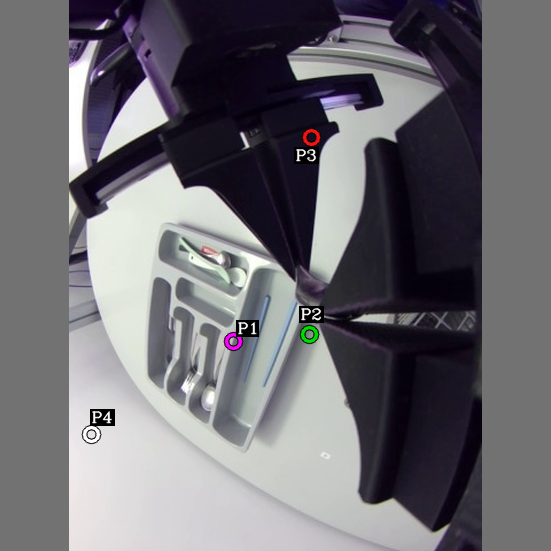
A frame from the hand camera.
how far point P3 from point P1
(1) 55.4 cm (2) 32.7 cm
(2)
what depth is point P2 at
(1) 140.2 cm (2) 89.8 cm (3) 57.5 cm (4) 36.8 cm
(4)
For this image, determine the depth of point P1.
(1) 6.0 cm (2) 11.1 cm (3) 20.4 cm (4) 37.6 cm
(4)
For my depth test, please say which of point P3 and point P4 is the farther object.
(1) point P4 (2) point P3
(1)
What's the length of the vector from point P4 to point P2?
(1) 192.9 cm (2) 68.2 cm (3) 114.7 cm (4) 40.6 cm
(2)
